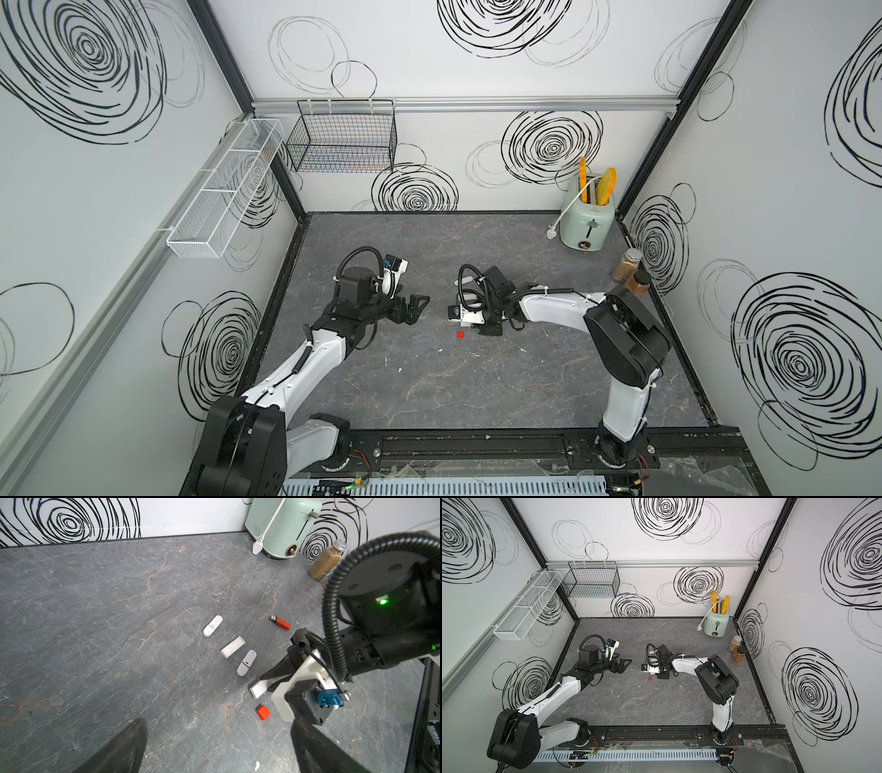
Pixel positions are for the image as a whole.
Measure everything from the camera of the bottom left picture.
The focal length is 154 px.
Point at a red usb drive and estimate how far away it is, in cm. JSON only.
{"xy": [281, 622], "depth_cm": 37.9}
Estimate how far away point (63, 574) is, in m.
0.285
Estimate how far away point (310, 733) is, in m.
0.077
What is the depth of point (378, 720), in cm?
32.7
